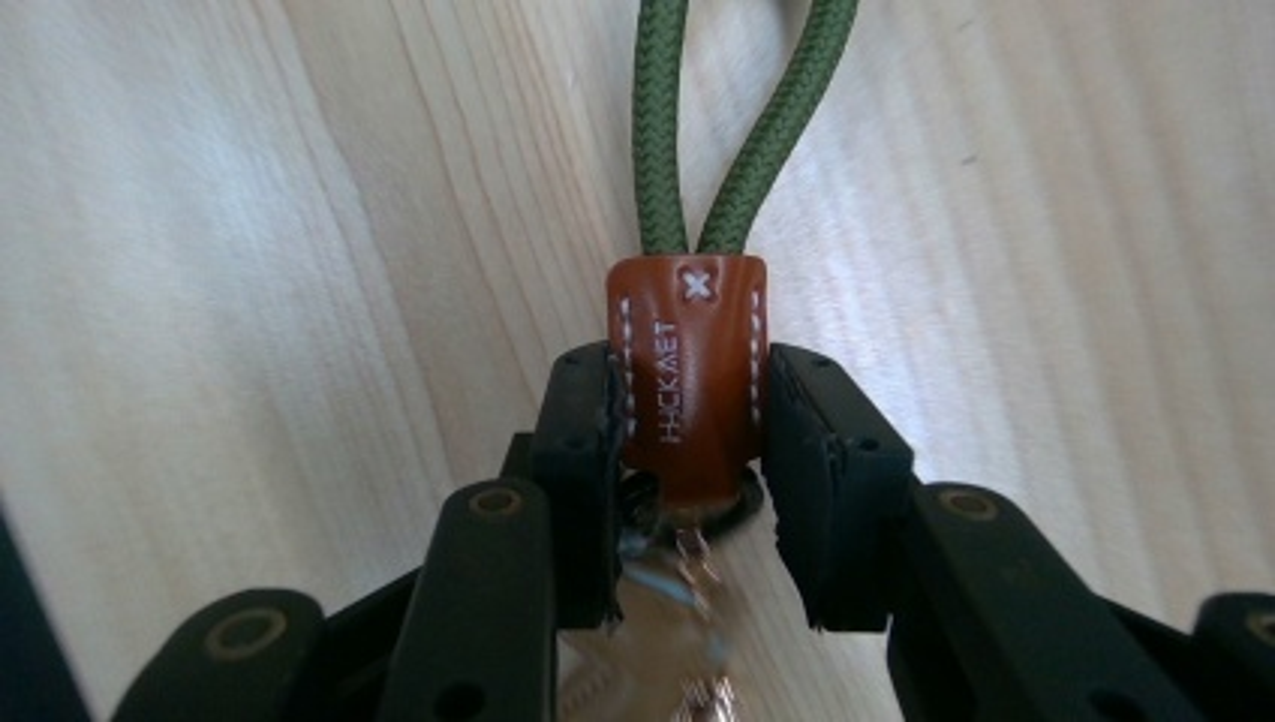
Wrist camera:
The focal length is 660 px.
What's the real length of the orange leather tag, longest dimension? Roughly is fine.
36 mm
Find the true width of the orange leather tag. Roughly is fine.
19 mm
